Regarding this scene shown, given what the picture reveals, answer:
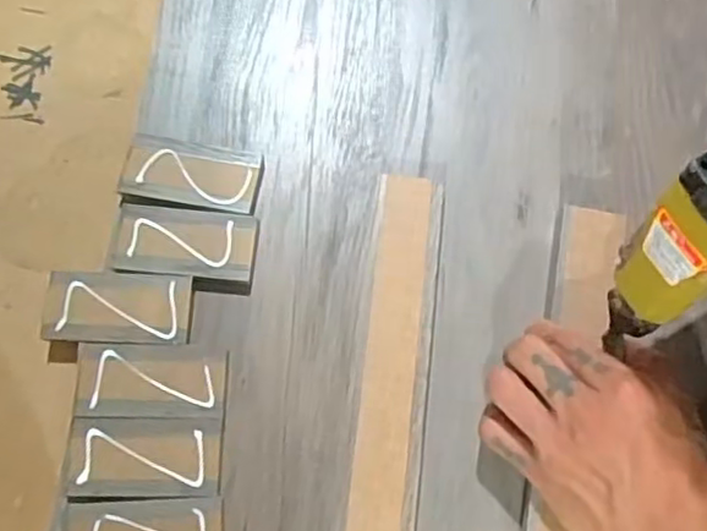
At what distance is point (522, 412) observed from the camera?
0.362 metres

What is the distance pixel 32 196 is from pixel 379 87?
22.6cm

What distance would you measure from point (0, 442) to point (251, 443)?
5.51 inches

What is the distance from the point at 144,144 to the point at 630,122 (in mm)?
300

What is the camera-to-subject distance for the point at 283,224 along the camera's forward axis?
43.9cm

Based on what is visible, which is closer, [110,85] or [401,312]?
[401,312]

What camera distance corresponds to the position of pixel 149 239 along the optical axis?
431mm

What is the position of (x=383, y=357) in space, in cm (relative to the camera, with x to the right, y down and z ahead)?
(1.6, 5.0, 40.3)

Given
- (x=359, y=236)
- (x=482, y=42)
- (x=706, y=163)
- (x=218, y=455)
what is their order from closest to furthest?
(x=706, y=163) < (x=218, y=455) < (x=359, y=236) < (x=482, y=42)

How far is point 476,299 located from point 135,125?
0.773 ft

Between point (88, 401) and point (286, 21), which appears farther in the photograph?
point (286, 21)

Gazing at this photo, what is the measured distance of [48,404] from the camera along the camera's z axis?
16.28 inches

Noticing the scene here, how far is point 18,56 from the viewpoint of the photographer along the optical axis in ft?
1.603

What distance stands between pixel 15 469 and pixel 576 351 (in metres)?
0.304

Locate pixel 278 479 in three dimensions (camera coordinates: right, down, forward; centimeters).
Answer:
(-4.0, 11.4, 39.7)

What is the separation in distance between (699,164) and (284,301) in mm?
236

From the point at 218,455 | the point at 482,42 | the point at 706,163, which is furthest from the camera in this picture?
the point at 482,42

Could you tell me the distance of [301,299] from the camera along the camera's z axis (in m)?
0.430

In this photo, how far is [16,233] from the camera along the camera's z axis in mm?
449

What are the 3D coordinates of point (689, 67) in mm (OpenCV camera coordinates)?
(215, -127, 477)

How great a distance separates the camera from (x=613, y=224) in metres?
0.424

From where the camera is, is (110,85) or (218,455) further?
(110,85)

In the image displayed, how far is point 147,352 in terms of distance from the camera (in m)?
0.410
